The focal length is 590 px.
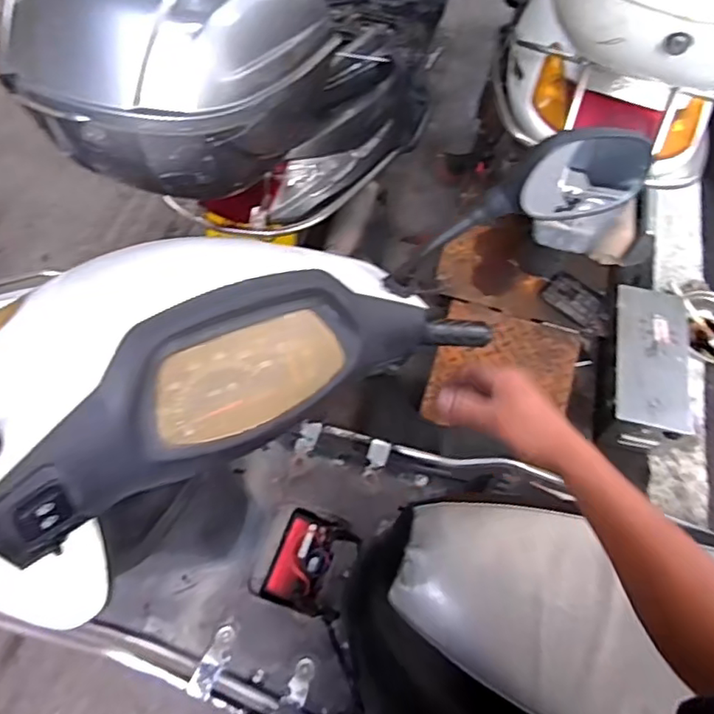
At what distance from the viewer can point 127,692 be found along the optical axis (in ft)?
4.30

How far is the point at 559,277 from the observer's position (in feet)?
5.20

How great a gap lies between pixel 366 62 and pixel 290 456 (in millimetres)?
831

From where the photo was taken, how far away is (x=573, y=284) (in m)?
1.58

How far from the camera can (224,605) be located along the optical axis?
3.556ft

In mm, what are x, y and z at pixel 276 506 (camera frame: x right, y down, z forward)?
(-146, 275, 1159)

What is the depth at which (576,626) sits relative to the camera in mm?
700

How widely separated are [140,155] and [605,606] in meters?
0.80

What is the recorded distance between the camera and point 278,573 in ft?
3.61

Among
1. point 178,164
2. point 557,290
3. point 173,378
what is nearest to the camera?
point 173,378

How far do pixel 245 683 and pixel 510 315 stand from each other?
40.63 inches

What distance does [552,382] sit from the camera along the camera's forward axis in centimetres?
152.5

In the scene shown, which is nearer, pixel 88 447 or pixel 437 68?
pixel 88 447

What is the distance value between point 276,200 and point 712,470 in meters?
1.35

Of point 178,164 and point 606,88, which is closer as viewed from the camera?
point 178,164

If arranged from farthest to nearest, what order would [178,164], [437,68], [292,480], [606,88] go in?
[437,68] > [292,480] > [606,88] > [178,164]

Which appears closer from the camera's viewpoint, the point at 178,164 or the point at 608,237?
the point at 178,164

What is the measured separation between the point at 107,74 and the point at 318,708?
991 mm

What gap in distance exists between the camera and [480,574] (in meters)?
0.73

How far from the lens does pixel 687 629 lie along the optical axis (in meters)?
0.46

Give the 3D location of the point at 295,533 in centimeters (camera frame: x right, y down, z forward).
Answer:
(-10.9, 32.0, 113.8)

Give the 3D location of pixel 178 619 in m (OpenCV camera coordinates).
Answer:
(-0.292, 0.430, 1.058)

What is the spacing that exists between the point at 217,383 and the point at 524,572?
0.46m
